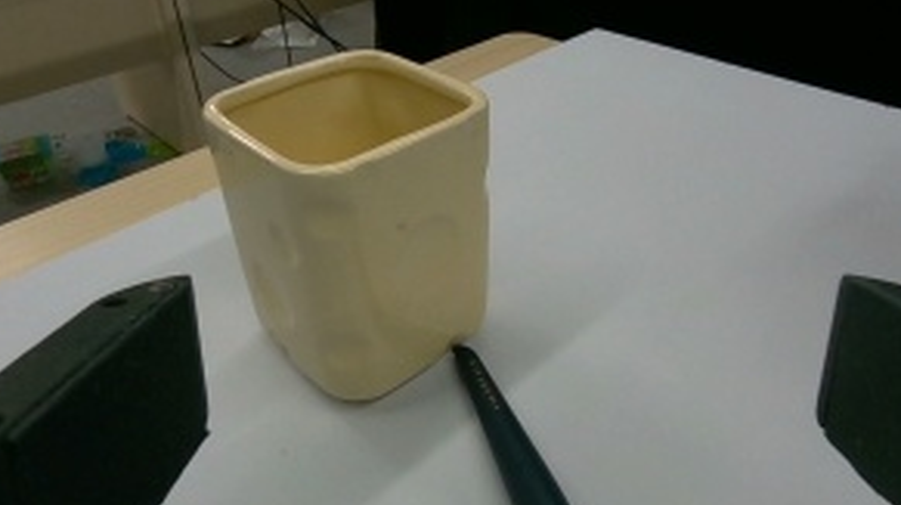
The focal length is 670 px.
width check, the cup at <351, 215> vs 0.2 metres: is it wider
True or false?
false

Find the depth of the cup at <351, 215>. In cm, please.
approx. 20.6 centimetres

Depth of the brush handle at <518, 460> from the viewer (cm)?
approx. 22.9 centimetres

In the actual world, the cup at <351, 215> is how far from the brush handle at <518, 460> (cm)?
approx. 10.0 centimetres

